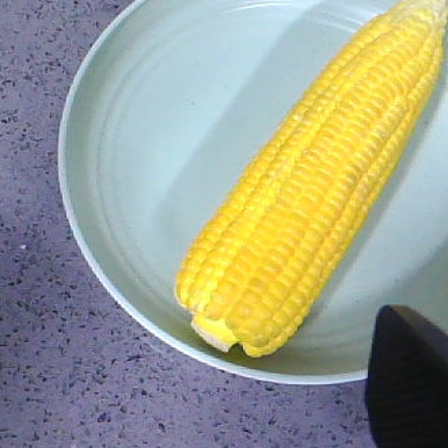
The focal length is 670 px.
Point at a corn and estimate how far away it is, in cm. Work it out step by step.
Pixel: (264, 257)
Edge pixels: (276, 132), (377, 195)
Span in the image = sqrt((377 - 276)^2 + (195 - 132)^2) = 119 px
True span ≈ 4.6 cm
Distance = focal length * true span / span in the image = 670 * 4.6 / 119 = 25.9 cm
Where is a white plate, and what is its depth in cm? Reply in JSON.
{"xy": [189, 80], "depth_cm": 31.6}
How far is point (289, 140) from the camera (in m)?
0.262
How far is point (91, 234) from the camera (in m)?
0.273
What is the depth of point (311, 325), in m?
0.271
